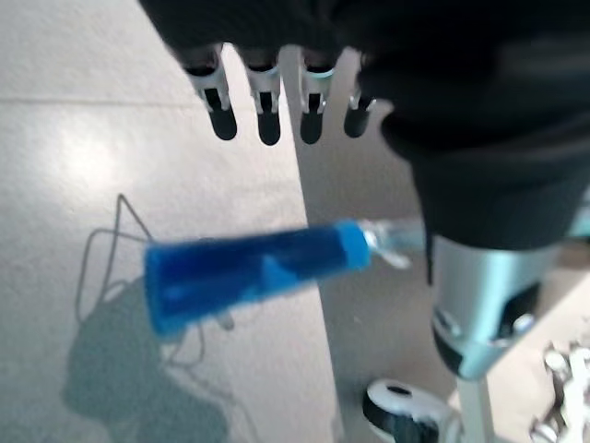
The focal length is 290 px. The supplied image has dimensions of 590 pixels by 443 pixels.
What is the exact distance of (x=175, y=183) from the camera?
1.302 ft

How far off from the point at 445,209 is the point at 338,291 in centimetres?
45.3

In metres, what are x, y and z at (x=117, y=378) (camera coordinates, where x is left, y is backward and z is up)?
(0.220, -0.347, -0.171)

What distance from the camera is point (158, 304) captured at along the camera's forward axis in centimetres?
15.3

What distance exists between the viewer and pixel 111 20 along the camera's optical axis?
0.365 meters

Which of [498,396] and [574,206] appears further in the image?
[498,396]

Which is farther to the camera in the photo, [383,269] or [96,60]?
[383,269]

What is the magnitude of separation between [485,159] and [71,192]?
0.409 meters

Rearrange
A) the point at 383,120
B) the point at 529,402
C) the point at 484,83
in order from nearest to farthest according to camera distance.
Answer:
the point at 484,83
the point at 383,120
the point at 529,402

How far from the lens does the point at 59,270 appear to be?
1.066 ft

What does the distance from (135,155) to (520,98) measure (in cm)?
41.2

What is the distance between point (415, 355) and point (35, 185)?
673mm

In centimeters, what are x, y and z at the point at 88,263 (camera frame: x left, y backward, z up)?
(24.9, -34.0, -3.3)

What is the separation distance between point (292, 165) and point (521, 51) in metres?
0.455

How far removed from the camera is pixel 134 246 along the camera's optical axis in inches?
14.39

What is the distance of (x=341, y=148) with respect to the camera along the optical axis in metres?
0.557

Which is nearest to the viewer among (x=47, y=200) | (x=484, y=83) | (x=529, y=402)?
(x=484, y=83)

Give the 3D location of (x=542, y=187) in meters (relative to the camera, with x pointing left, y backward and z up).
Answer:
(-0.061, -0.074, 0.012)

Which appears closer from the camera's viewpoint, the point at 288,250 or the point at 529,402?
the point at 288,250

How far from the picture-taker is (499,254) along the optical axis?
0.083 metres

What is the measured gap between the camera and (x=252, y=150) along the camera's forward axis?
460 millimetres

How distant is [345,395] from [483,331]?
18.60 inches

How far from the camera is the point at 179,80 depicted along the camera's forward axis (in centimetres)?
40.7
